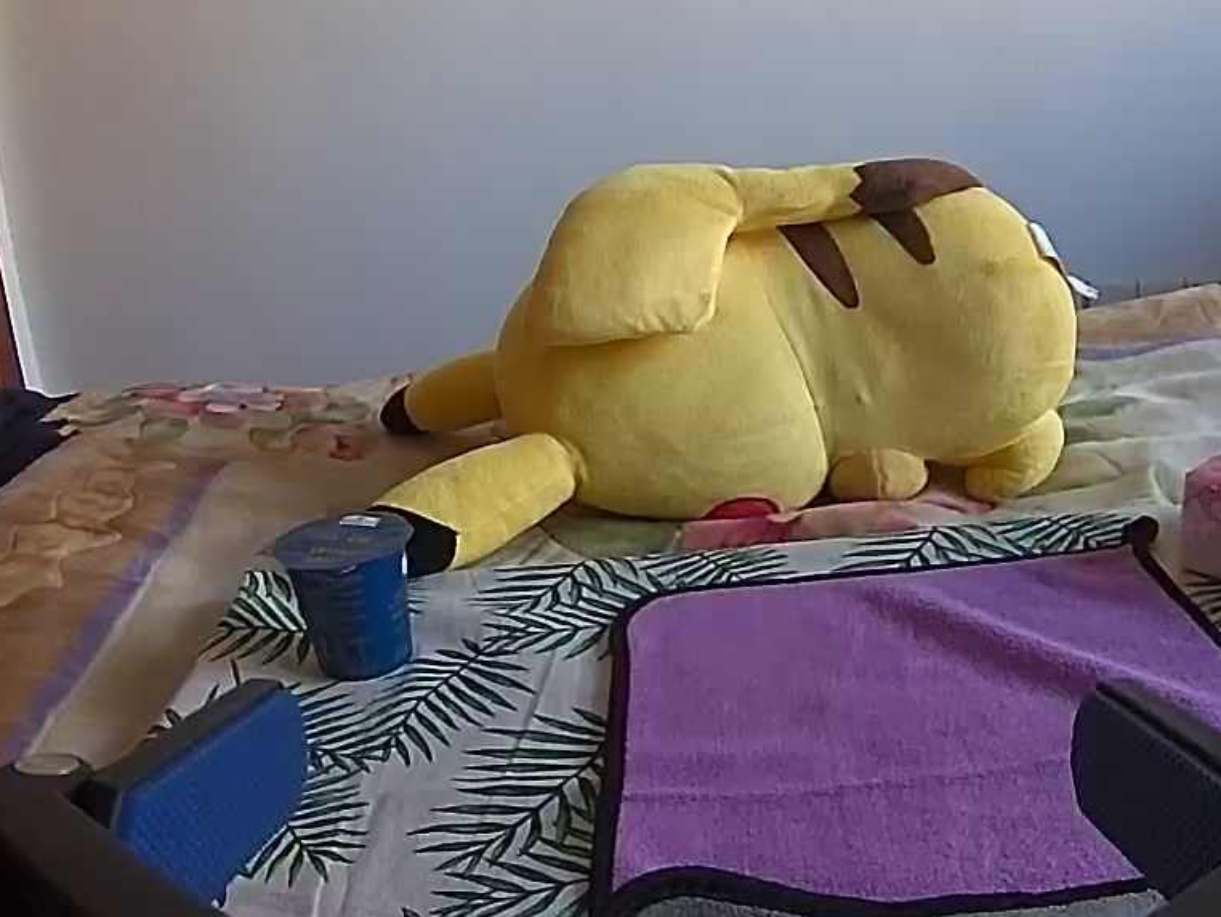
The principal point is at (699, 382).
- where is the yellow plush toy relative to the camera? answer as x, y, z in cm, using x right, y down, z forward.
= (5.4, -4.0, 73.9)
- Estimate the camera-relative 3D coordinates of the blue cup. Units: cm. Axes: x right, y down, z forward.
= (-15.9, 8.5, 53.1)
